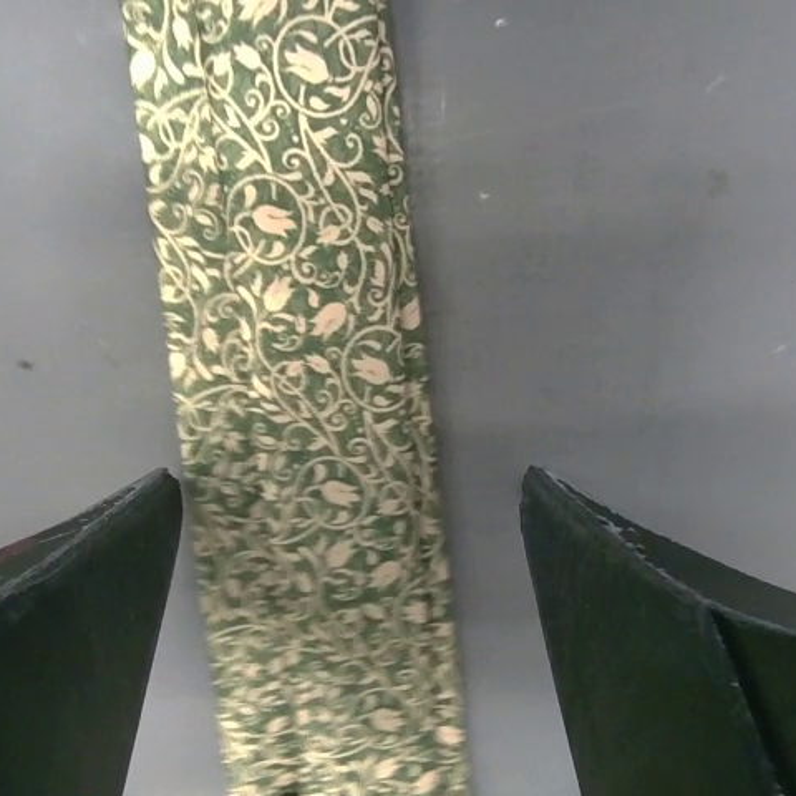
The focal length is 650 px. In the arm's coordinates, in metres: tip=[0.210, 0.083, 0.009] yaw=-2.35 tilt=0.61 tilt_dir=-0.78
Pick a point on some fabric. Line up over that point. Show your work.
Fabric: at (269, 111)
Where the gripper would land: (350, 491)
Error right in the picture ≈ -0.016 m
Error up in the picture ≈ 0.080 m
Picture right, in the arm's axes = (cos(yaw), sin(yaw)) = (cos(-2.35), sin(-2.35)) = (-0.703, -0.711)
Picture up, in the arm's axes = (-sin(yaw), cos(yaw)) = (0.711, -0.703)
Move = error right · picture right + error up · picture up = -0.016 · (-0.703, -0.711) + 0.080 · (0.711, -0.703) = (0.068, -0.045) m
Goal = tip + move = (0.210, 0.083) + (0.068, -0.045) = (0.278, 0.038) m
Distance to move = √(0.068² + (-0.045)²) = 0.082 m
Lined up before the move (within 0.02 m)? 0.082 ≥ 0.02, so no
